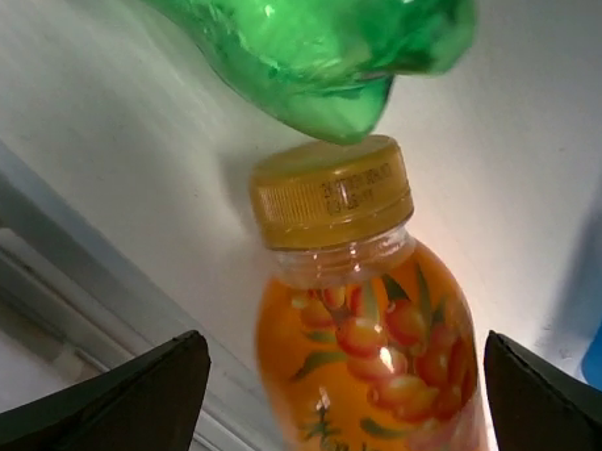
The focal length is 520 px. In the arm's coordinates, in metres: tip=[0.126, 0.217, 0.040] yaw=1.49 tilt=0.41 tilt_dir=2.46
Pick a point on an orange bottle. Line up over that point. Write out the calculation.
Orange bottle: pixel (373, 410)
Spot straight below the gripper: (345, 343)
Offset right in the picture ≈ 0.001 m
Offset up in the picture ≈ 0.001 m
Picture right, in the arm's axes = (cos(yaw), sin(yaw)) = (cos(1.49), sin(1.49)) = (0.081, 0.997)
Picture up, in the arm's axes = (-sin(yaw), cos(yaw)) = (-0.997, 0.081)
Move = offset right × picture right + offset up × picture up = 0.001 × (0.081, 0.997) + 0.001 × (-0.997, 0.081) = (-0.001, 0.001) m
New position = tip + move = (0.126, 0.217) + (-0.001, 0.001) = (0.125, 0.218) m
Distance to move = √((-0.001)² + 0.001²) = 0.001 m
Lined up before the move (within 0.02 m)? 0.001 < 0.02, so yes
